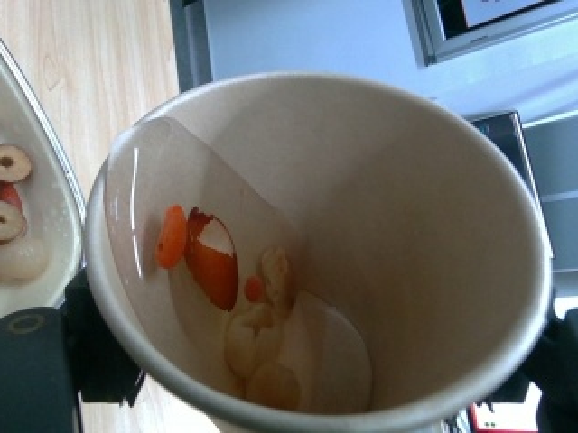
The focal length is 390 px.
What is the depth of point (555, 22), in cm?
117.5
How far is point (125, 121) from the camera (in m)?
0.40
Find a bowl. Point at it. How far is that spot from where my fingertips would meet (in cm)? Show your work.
Where the fingertips would meet: pixel (286, 246), depth ≈ 11.2 cm
Bowl: pixel (340, 174), depth ≈ 12.3 cm
Forward = object depth - fingertip depth = 12.3 - 11.2 = 1.1 cm
Right of the fingertips ≈ 1.8 cm
Down from the fingertips ≈ -2.2 cm
Straight-line distance = √(forward² + right² + down²) = √(1.1² + 1.8² + (-2.2)²) = 3.0 cm
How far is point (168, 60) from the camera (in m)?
0.49
